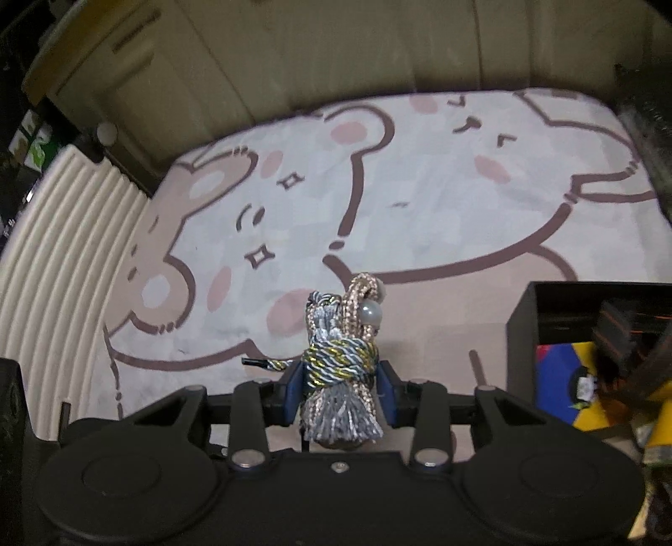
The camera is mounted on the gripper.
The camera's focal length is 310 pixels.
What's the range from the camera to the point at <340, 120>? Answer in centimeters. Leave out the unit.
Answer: 35.4
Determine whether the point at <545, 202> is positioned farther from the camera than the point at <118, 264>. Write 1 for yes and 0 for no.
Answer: 0
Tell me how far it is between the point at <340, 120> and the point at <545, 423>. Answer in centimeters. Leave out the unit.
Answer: 38.8
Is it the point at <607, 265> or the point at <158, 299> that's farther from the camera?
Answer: point at <158, 299>
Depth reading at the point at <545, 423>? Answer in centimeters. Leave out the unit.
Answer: 6.3
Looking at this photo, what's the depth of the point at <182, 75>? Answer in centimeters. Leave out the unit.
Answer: 34.1
